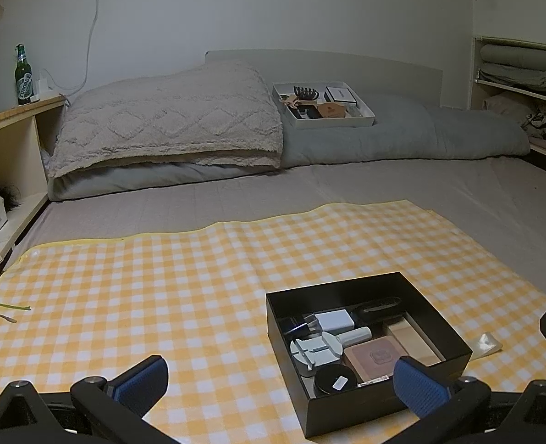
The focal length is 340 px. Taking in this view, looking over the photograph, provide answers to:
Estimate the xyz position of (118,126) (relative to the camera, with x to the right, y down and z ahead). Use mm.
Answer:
(-449, -294, 906)

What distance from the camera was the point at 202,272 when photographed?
1.863 feet

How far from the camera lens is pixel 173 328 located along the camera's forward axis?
444 mm

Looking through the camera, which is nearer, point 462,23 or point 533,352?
point 533,352

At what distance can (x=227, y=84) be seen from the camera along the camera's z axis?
104.4 centimetres

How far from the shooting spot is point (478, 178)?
1084mm

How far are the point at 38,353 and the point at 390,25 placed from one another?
173.5cm

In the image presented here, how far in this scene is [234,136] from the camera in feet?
3.260

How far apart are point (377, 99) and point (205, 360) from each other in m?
1.275

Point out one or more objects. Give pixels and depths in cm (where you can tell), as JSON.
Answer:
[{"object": "wooden block", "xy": [412, 341], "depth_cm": 39.2}, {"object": "yellow checked cloth", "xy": [144, 274], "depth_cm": 55.7}, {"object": "black box", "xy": [447, 352]}, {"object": "white charger", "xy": [334, 320], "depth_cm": 42.9}, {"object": "round black tin", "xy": [335, 381], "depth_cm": 34.2}]

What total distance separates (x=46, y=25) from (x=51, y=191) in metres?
0.739

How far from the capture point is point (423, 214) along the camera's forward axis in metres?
0.793

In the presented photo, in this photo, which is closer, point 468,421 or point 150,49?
point 468,421

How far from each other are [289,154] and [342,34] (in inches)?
28.06

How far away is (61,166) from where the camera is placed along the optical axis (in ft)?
2.833

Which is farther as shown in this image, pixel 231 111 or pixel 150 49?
pixel 150 49

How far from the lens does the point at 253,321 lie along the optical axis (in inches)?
18.24

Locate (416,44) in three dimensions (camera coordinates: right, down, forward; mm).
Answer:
(691, -907, 1432)
